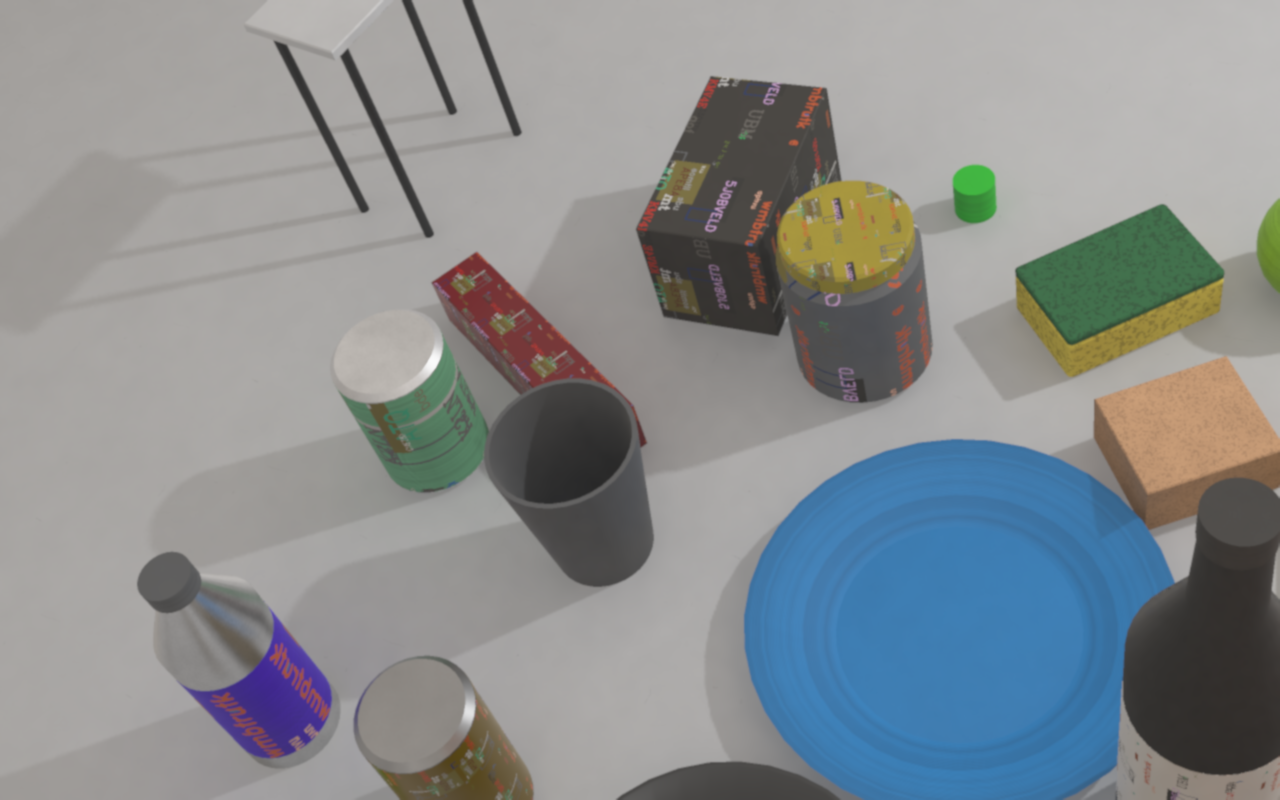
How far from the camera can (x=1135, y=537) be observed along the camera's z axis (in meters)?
0.895

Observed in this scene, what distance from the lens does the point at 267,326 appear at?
1173 mm

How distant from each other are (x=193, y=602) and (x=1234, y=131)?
0.753m

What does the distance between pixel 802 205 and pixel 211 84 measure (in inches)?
25.16

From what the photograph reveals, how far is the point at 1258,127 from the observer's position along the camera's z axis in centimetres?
108.3

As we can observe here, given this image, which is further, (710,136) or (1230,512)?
(710,136)

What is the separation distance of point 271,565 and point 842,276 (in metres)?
0.422

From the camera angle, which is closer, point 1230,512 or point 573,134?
point 1230,512

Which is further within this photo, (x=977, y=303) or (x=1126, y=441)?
(x=977, y=303)

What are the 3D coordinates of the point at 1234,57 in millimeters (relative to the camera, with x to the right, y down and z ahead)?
(426, -245, 1127)

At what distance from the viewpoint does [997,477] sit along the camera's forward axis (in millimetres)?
944

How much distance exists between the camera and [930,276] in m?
1.066

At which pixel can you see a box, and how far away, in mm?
(1184, 439), 902 mm

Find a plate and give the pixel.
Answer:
(951, 623)

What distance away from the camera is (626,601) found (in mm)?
965

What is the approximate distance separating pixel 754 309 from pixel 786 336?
3.2cm

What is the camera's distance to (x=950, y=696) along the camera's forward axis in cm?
87.9

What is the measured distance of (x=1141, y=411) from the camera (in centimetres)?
91.9

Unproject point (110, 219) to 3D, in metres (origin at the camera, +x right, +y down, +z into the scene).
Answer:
(-0.432, -0.147, 1.286)
